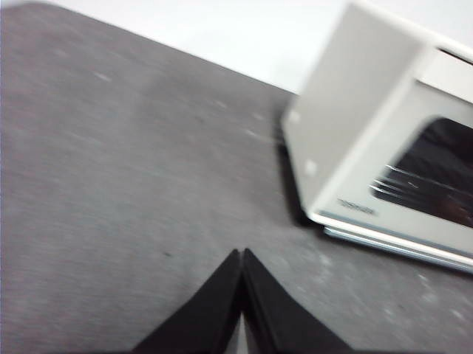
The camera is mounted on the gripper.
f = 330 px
oven position in the image ... (x=383, y=140)
